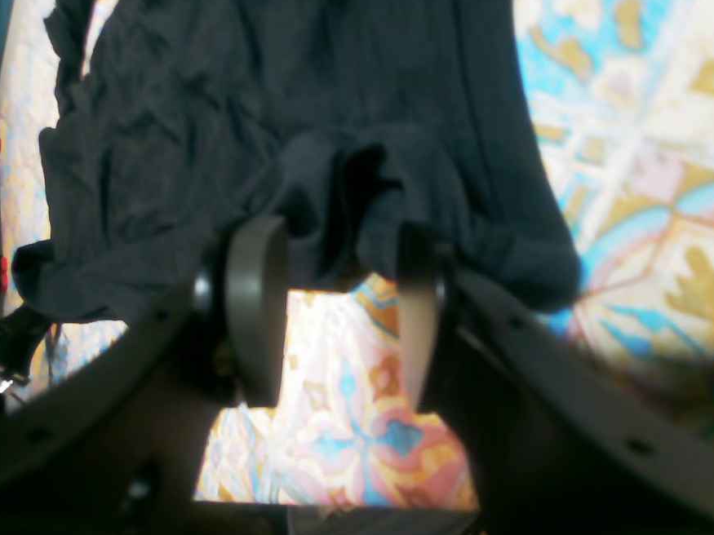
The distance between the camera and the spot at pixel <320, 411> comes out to 7.8 inches.
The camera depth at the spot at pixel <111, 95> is 15.3 inches.
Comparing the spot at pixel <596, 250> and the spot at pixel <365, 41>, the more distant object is the spot at pixel <365, 41>.
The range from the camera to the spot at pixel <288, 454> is 8.4 inches.
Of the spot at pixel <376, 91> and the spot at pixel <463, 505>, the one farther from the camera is the spot at pixel <376, 91>.
